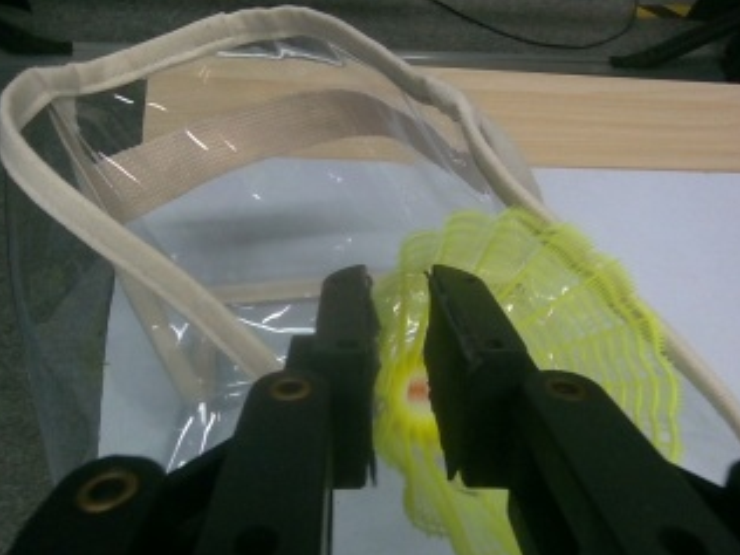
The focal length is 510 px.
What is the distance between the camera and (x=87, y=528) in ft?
0.168

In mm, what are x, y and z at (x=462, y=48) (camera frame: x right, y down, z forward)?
(245, -613, 1361)

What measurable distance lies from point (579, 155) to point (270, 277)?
25.6 centimetres

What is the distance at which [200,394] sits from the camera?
0.840ft

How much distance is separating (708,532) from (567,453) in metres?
0.015

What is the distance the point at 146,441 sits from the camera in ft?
0.809

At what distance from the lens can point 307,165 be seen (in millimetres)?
316

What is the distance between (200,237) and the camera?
0.935 ft

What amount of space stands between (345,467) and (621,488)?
0.041 meters

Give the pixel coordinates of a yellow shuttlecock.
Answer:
(579, 317)

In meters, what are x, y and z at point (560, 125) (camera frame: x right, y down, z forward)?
(0.147, -0.118, 0.397)

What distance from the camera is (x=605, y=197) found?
35.1 centimetres

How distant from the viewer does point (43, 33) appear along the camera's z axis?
1141 mm

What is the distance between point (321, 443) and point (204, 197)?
0.258m

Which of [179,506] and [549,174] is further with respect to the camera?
[549,174]

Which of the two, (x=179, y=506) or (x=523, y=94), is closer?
(x=179, y=506)

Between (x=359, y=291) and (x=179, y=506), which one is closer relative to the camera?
(x=179, y=506)

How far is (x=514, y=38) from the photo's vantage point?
1.401 metres
